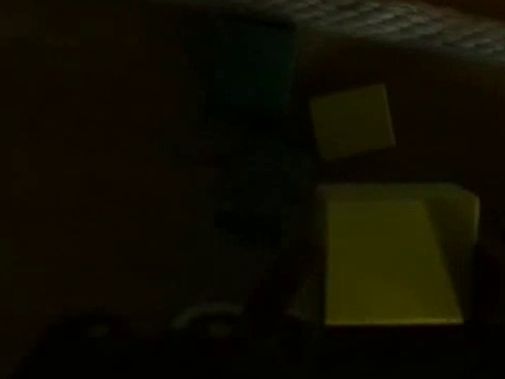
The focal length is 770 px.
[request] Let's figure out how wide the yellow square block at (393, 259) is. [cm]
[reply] To fit around the yellow square block at (393, 259), the fingers should spread 3.1 cm.
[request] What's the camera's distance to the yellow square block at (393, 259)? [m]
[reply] In this image, the depth of the yellow square block at (393, 259) is roughly 0.158 m.
